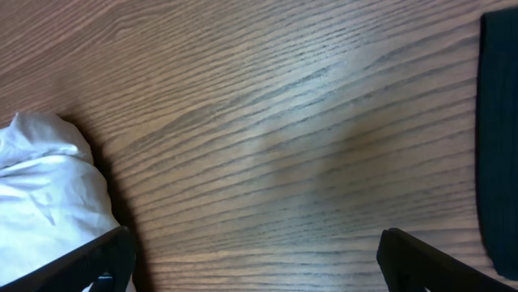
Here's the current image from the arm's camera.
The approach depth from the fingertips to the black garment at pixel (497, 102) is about 0.080m.
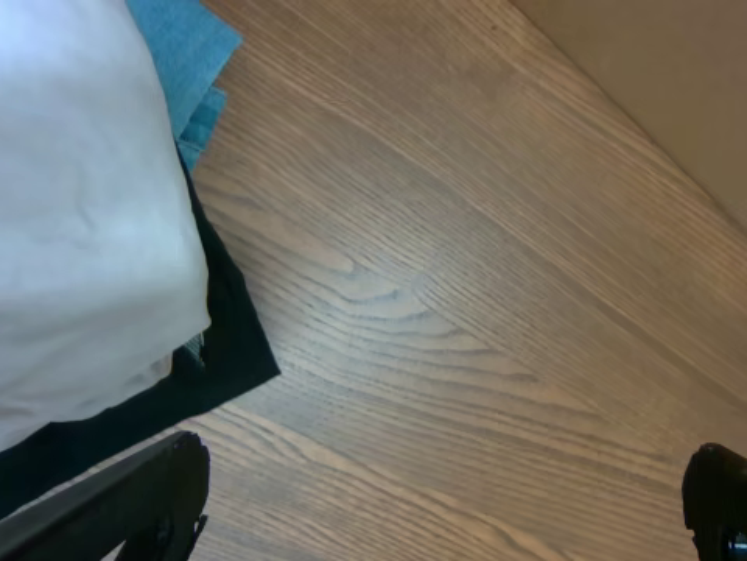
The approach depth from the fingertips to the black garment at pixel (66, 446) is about 0.127m.
